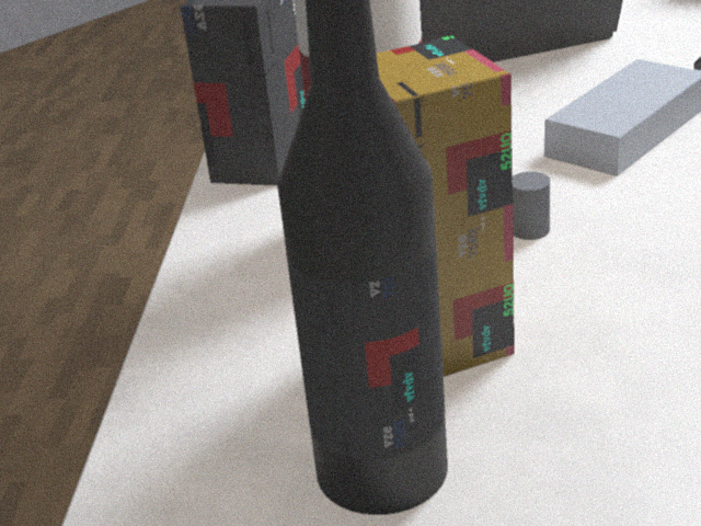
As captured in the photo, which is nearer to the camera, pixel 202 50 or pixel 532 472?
pixel 532 472

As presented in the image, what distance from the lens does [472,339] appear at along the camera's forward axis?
701mm

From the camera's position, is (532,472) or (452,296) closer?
(532,472)

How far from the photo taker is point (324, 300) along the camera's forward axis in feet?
1.775

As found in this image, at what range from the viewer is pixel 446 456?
2.049 ft

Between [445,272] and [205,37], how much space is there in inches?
13.51

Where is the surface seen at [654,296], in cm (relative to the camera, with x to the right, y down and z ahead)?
(20.8, 2.3, 76.4)

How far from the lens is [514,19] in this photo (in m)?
1.121

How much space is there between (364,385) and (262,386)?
0.551 ft

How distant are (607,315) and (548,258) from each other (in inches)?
3.27

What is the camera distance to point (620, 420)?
0.658 metres

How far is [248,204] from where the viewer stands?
3.057 feet

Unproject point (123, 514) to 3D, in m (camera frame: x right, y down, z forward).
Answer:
(-0.128, 0.141, 0.626)

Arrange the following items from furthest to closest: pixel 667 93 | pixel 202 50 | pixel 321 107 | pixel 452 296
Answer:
pixel 667 93 > pixel 202 50 > pixel 452 296 > pixel 321 107

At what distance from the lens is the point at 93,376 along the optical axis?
7.606 feet

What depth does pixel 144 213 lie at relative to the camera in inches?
115.05

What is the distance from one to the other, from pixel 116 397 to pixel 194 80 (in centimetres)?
31.2

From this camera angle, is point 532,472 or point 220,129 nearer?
point 532,472

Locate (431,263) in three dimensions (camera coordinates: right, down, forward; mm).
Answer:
(40, 0, 550)

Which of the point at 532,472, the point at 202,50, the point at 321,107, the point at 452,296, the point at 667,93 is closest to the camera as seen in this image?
the point at 321,107

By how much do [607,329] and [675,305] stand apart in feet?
0.180

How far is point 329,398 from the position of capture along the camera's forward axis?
57.5 cm

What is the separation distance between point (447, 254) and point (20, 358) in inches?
75.10
